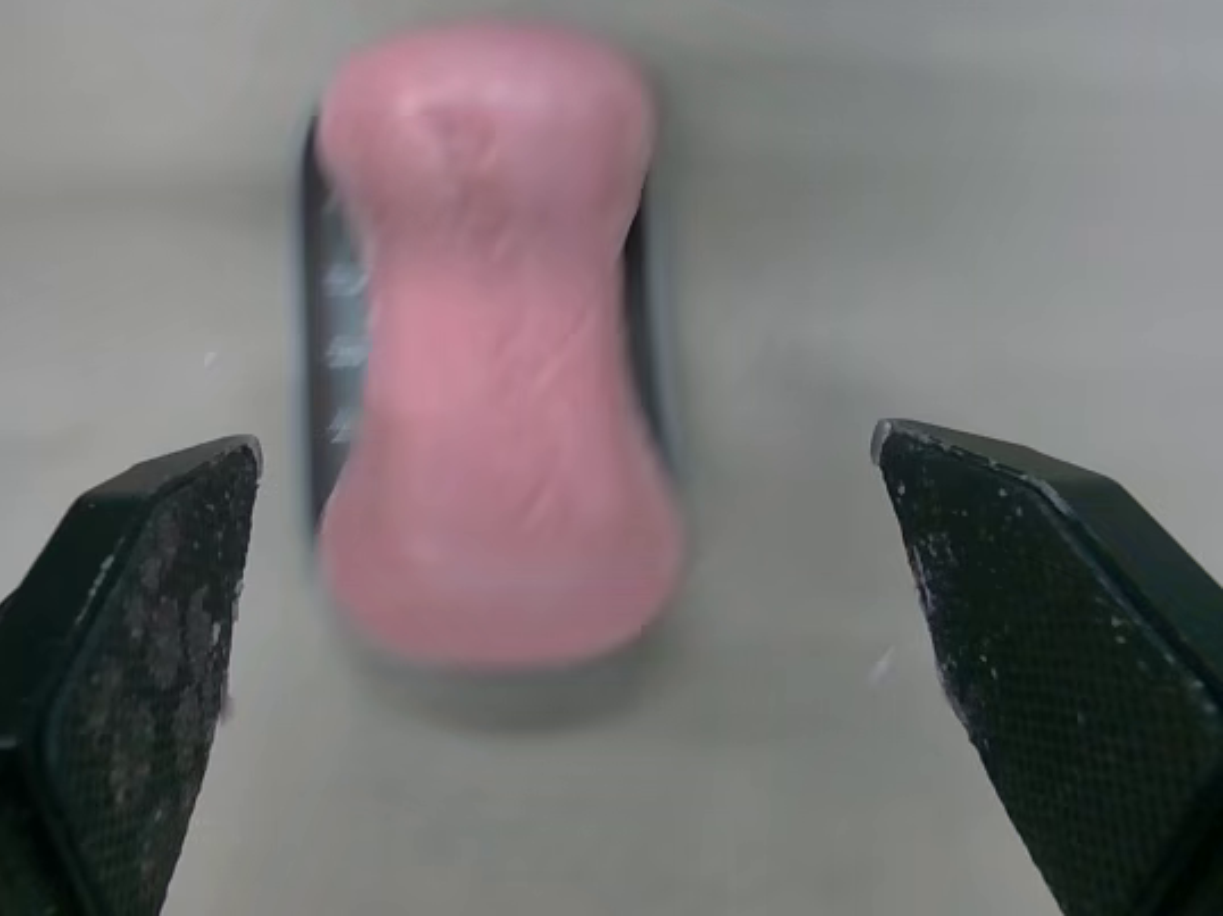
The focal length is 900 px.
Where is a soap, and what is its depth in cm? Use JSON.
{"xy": [492, 337], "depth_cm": 12.0}
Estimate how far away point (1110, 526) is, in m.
0.07
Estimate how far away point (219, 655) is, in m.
0.08
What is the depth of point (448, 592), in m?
0.12
